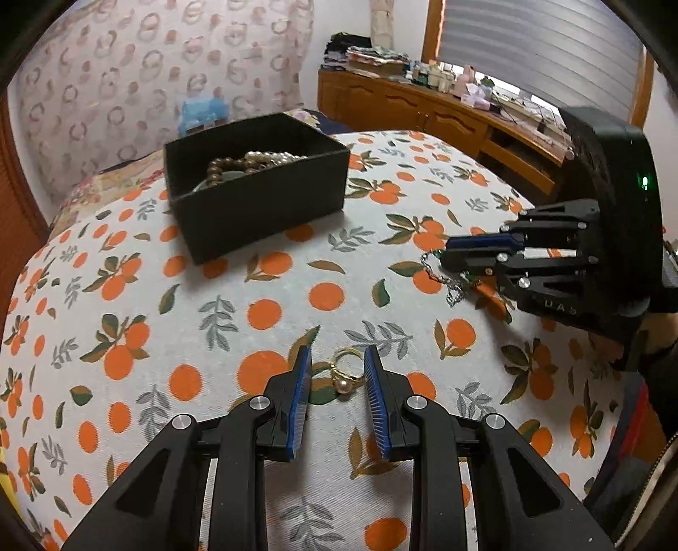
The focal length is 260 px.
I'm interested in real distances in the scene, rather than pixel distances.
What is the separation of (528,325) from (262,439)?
0.193 meters

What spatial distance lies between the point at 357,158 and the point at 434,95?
132.2 centimetres

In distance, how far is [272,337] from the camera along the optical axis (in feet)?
0.463

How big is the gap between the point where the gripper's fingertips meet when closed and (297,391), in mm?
45

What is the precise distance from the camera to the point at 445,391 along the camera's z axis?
129mm

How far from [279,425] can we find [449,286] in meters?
0.148

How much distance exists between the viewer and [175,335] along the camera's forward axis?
0.134 meters

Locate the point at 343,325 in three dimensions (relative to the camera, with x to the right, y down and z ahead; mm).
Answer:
(3, 21, 150)

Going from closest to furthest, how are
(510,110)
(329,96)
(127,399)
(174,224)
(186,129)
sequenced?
(127,399)
(174,224)
(510,110)
(186,129)
(329,96)

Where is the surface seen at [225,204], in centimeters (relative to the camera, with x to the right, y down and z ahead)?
(-7.0, -5.1, 14.4)

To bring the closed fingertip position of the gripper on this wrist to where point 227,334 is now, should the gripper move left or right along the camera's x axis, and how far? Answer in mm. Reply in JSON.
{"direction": "left", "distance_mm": 64}

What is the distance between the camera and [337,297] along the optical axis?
6.35 inches

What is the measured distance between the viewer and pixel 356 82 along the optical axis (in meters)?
1.423

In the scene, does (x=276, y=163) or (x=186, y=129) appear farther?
(x=186, y=129)

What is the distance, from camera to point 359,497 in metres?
0.093

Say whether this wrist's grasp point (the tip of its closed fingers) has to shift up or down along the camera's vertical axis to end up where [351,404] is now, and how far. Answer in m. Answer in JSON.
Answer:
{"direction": "down", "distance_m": 0.024}

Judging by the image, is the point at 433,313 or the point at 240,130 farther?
the point at 240,130

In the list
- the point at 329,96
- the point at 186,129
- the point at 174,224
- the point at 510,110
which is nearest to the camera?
the point at 174,224

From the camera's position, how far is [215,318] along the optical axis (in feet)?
0.472

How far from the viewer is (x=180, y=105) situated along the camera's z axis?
1.264m

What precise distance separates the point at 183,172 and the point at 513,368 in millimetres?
323

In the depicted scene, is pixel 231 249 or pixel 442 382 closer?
pixel 442 382

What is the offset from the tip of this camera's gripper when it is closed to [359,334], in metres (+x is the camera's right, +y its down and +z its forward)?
(0.012, -0.008, 0.017)

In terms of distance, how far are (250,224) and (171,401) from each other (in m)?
0.123

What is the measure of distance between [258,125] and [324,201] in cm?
12.7

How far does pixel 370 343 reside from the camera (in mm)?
144

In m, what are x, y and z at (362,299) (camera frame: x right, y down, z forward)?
(0.014, 0.007, 0.161)
